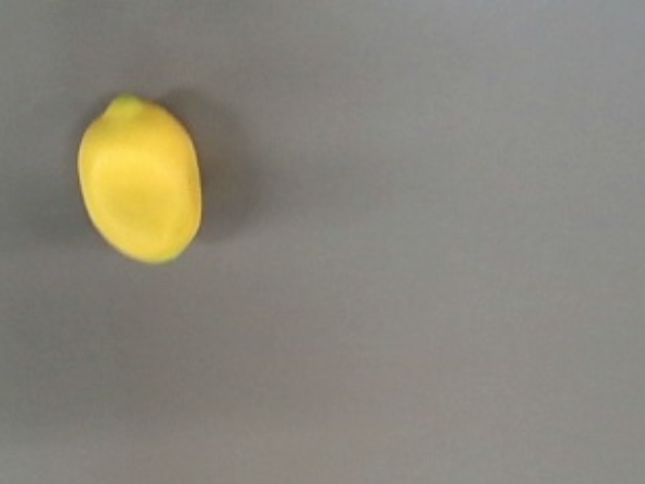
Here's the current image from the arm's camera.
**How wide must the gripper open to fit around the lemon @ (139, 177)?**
~6.1 cm

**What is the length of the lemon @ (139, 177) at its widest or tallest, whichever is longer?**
~8.6 cm

